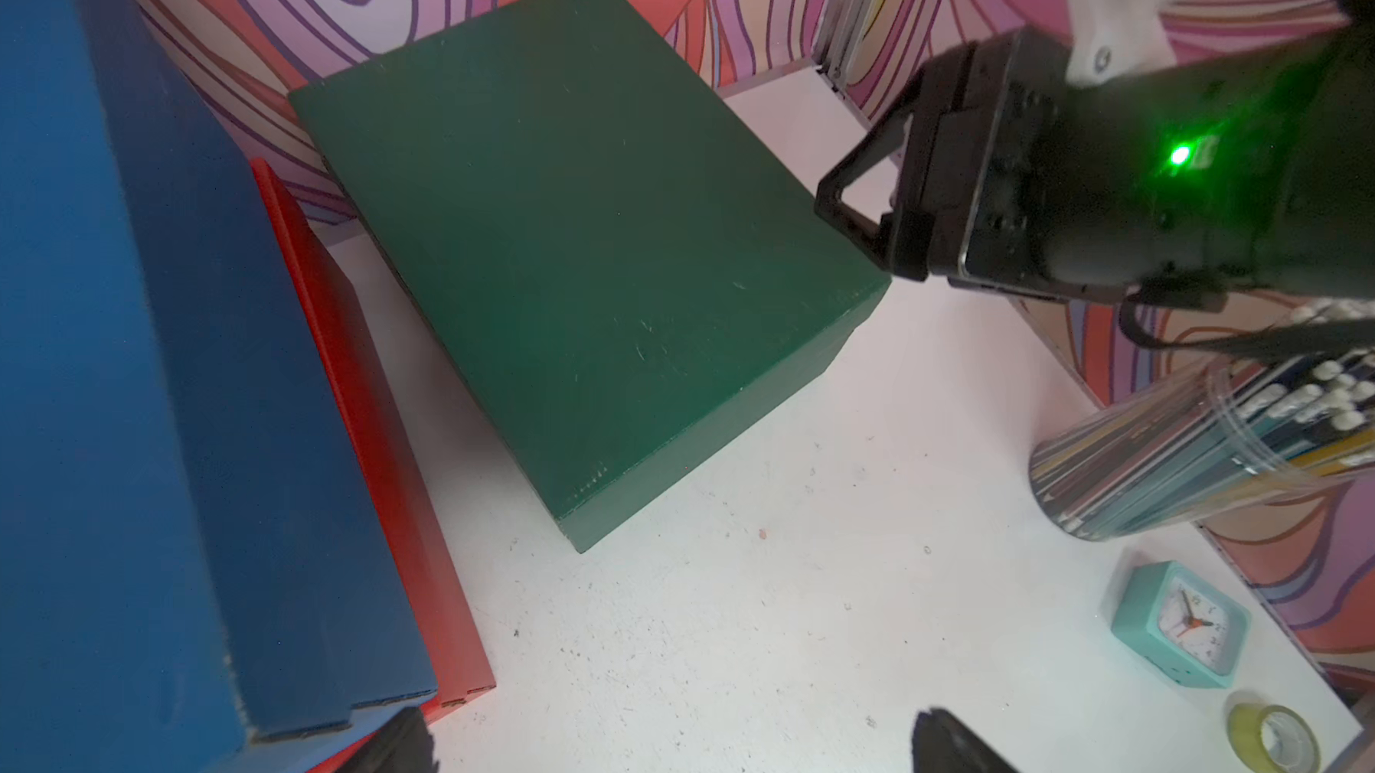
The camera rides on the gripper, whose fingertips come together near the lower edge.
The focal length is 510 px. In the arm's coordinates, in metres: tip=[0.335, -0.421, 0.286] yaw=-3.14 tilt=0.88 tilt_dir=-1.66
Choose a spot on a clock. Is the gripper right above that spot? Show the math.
Clock: at (1177, 623)
Spot straight below the gripper: (622, 699)
Offset right in the image ≈ 0.379 m
Offset up in the image ≈ 0.042 m
Image right, in the arm's axes = (cos(yaw), sin(yaw)) = (cos(-3.14), sin(-3.14)) = (-1.000, -0.002)
Image up, in the arm's axes = (-sin(yaw), cos(yaw)) = (0.002, -1.000)
Move = offset right × image right + offset up × image up = 0.379 × (-1.000, -0.002) + 0.042 × (0.002, -1.000) = (-0.379, -0.043) m
New position = tip + move = (0.335, -0.421) + (-0.379, -0.043) = (-0.044, -0.464) m
Distance to move = √((-0.379)² + (-0.043)²) = 0.381 m
Lined up (within 0.02 m)? 0.381 ≥ 0.02, so no
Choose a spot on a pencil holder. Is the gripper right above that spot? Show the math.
Pencil holder: at (1168, 472)
Spot straight below the gripper: (622, 699)
Offset right in the image ≈ 0.329 m
Offset up in the image ≈ 0.118 m
Image right, in the arm's axes = (cos(yaw), sin(yaw)) = (cos(-3.14), sin(-3.14)) = (-1.000, -0.002)
Image up, in the arm's axes = (-sin(yaw), cos(yaw)) = (0.002, -1.000)
Move = offset right × image right + offset up × image up = 0.329 × (-1.000, -0.002) + 0.118 × (0.002, -1.000) = (-0.329, -0.119) m
New position = tip + move = (0.335, -0.421) + (-0.329, -0.119) = (0.006, -0.540) m
Distance to move = √((-0.329)² + (-0.119)²) = 0.350 m
Lined up (within 0.02 m)? 0.350 ≥ 0.02, so no
